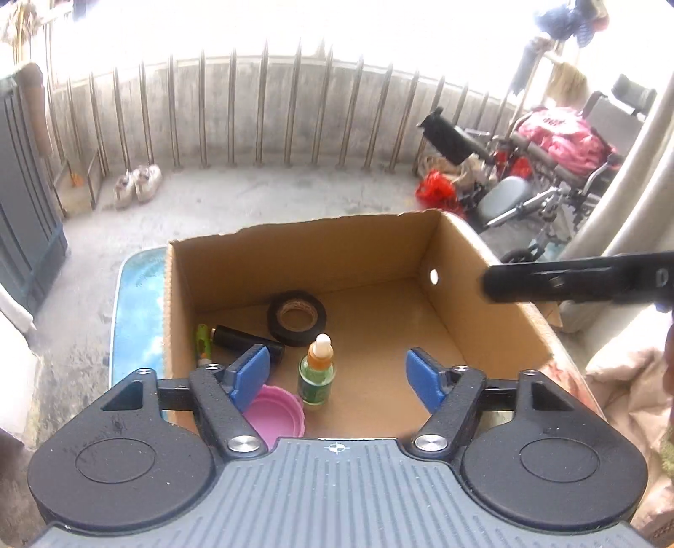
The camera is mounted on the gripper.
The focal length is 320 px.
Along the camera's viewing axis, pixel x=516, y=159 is 4.1 feet out.
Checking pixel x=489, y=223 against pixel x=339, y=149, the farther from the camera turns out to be pixel x=339, y=149.
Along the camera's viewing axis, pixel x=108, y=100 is 3.4 feet out.
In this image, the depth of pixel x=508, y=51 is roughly 3.8 feet.
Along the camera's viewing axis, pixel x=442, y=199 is 4.4 feet out.
